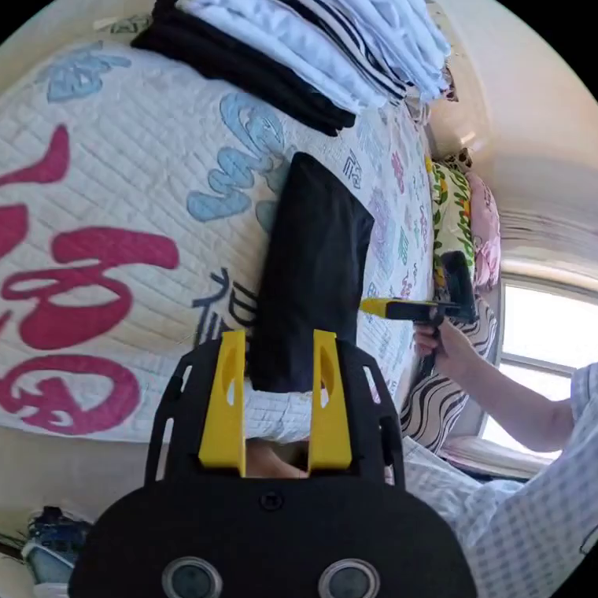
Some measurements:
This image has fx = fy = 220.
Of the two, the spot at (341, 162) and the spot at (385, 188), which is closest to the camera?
spot at (341, 162)
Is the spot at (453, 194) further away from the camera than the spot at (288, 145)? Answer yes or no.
Yes.
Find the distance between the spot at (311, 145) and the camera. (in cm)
27.3
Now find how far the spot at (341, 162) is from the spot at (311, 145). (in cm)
7.5
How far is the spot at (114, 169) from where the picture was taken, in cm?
10.3
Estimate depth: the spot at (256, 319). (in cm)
21.8
